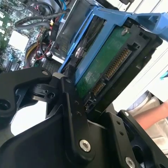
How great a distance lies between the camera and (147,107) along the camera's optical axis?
73.7cm

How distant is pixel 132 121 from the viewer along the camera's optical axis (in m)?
0.115

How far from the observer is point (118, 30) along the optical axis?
0.104 m

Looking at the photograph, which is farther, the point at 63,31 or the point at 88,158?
the point at 63,31

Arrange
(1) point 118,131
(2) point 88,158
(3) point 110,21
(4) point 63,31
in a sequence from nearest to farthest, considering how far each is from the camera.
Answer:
(2) point 88,158 < (1) point 118,131 < (3) point 110,21 < (4) point 63,31

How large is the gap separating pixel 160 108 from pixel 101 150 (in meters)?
0.702

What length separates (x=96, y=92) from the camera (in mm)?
106

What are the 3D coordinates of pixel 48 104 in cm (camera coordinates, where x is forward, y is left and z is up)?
(11.0, 2.8, -1.7)

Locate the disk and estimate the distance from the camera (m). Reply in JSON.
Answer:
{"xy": [104, 66], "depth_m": 0.102}

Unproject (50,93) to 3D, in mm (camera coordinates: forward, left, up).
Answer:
(107, 26, -7)

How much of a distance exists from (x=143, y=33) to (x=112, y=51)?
2.3cm

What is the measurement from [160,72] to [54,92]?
1.526 ft

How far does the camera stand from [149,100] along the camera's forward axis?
0.721m

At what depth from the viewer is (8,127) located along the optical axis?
67 mm

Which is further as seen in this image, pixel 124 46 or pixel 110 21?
pixel 110 21

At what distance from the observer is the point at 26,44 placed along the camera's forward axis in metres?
0.374

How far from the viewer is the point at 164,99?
2.221 feet

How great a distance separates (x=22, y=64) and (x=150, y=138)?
39.7 centimetres
